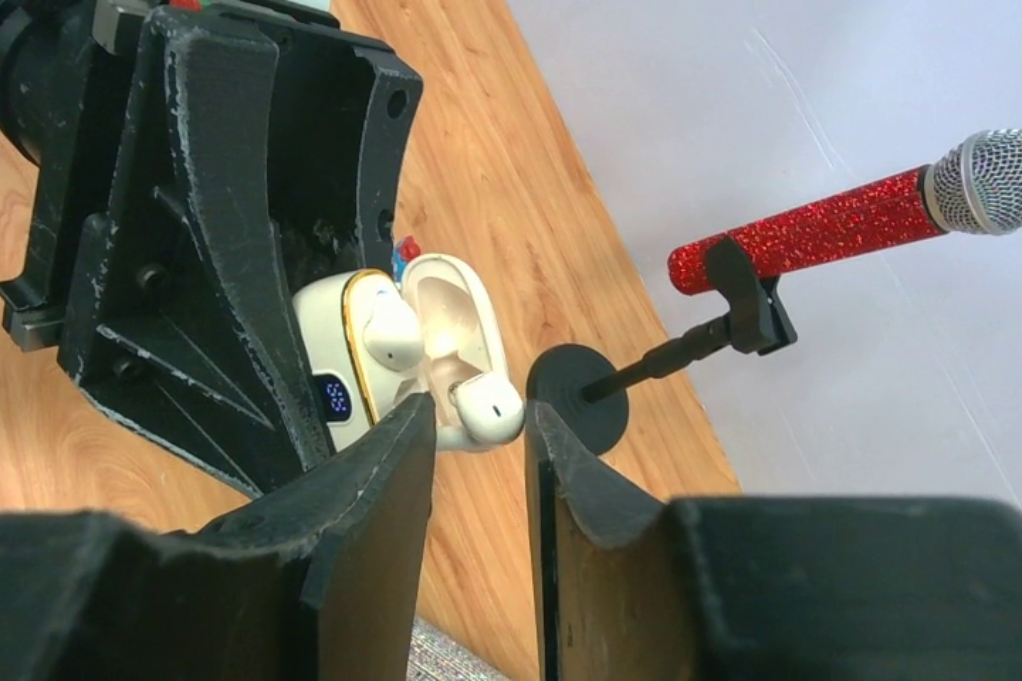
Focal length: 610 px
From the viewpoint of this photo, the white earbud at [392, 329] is 14 cm away.
